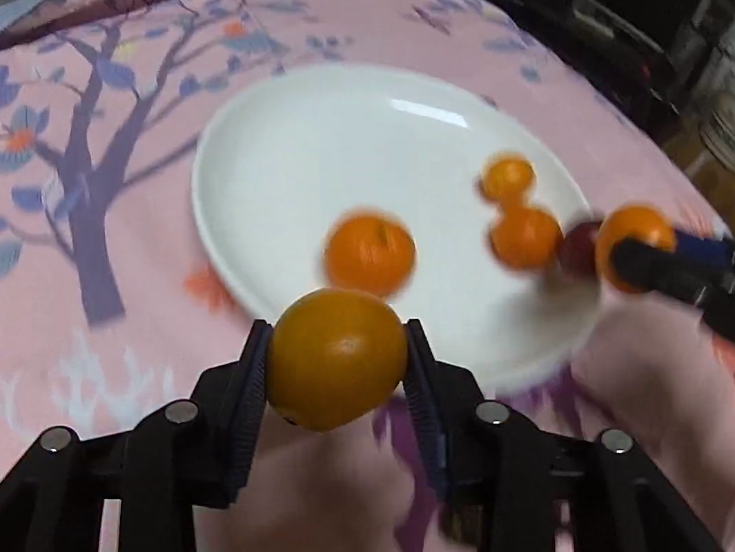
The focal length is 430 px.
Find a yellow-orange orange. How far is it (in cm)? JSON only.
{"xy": [335, 351], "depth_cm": 9.8}
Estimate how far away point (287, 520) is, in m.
0.15
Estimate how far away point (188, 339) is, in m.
0.19
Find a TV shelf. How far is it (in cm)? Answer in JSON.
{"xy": [608, 45], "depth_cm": 91.3}
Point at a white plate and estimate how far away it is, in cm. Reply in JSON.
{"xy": [314, 133], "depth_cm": 29.0}
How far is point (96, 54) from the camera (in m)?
0.33
